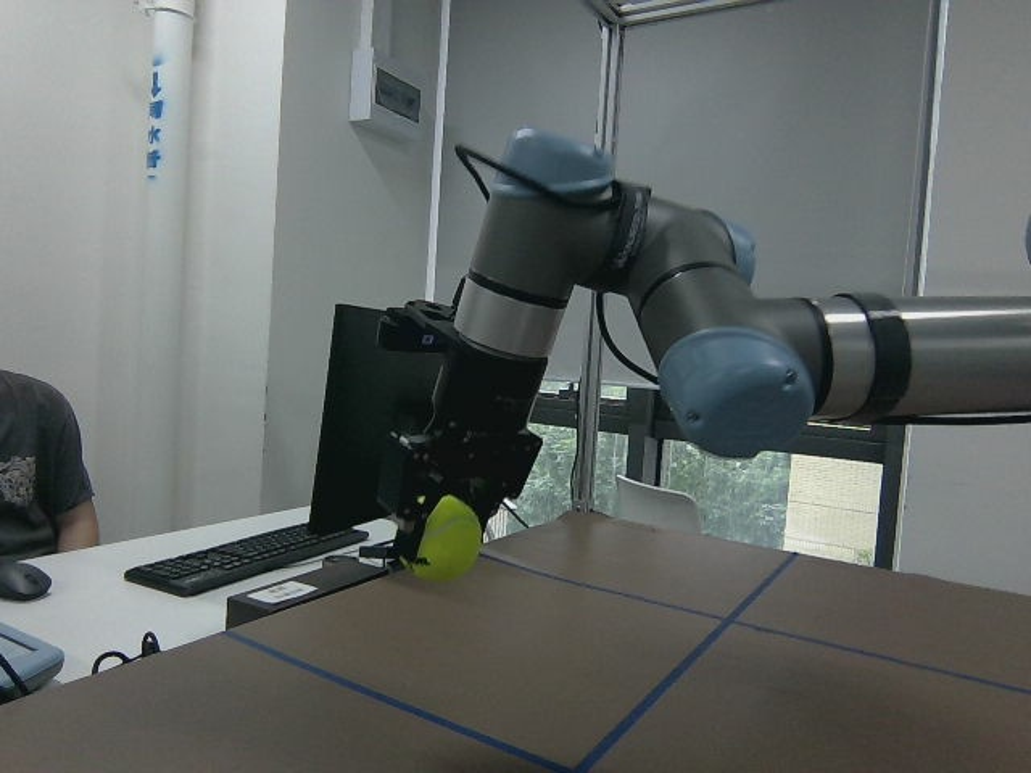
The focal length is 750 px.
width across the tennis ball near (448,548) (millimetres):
41
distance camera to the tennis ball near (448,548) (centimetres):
53.7
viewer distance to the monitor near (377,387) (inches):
43.3
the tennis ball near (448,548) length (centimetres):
6.2
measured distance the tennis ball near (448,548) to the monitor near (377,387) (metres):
0.597
